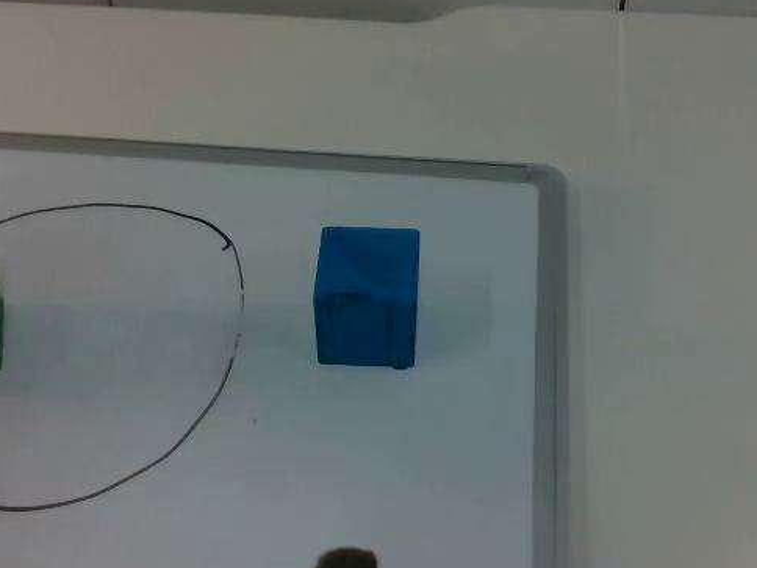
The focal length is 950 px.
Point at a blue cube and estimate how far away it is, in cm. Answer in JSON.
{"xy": [368, 294], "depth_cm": 44.8}
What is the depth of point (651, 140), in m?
0.61
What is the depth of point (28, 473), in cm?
44.4
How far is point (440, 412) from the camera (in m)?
0.47
